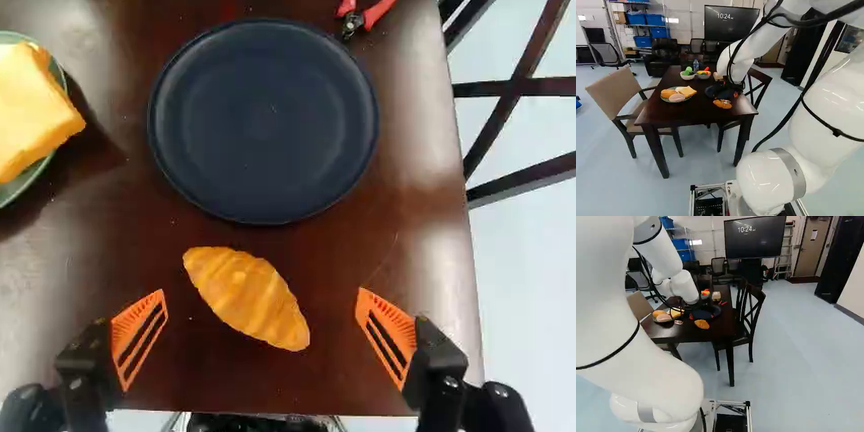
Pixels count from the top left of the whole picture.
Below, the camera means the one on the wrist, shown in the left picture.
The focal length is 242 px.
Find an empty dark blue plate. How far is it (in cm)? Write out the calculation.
Position in the image: (263, 120)
Edges: (147, 122), (377, 122)
Size in pixels = 377 − 147 = 230 px
Physical size ≈ 26.3 cm
Distance = focal length × physical size / size in pixels = 242 × 26.3 / 230 = 27.7 cm
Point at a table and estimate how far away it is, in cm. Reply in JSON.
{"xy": [130, 257], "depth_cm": 26.3}
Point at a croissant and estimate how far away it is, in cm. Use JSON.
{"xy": [247, 297], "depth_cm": 21.2}
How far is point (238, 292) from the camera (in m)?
0.212
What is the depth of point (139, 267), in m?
0.261
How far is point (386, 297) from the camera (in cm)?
25.6
